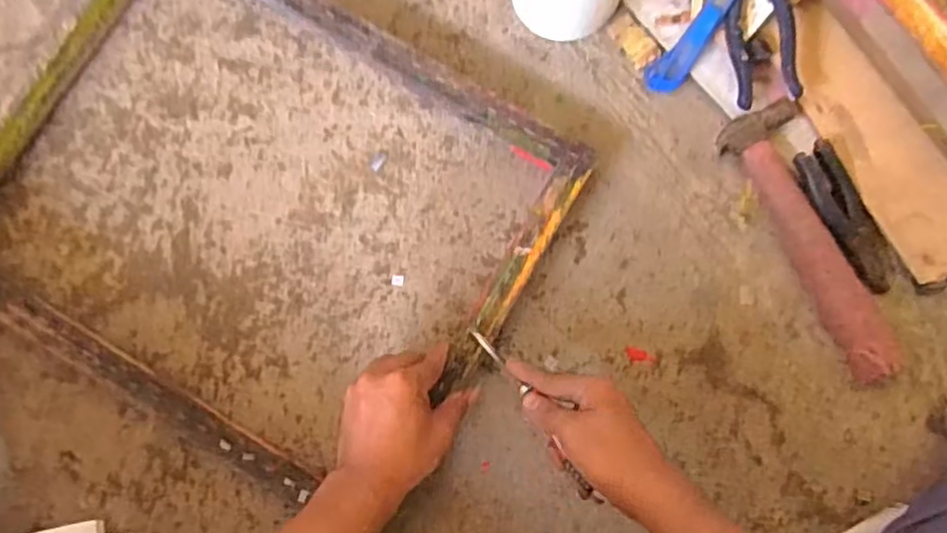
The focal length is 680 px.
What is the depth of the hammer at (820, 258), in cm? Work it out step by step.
Edges: (750, 113), (866, 383)
Physical size across the line of sight ≈ 26.9 cm
Size in the image = √((866 − 750)² + (383 − 113)²) = 294 px
Depth = focal length × physical size ÷ size in the image = 680 × 26.9 ÷ 294 = 62.2 cm
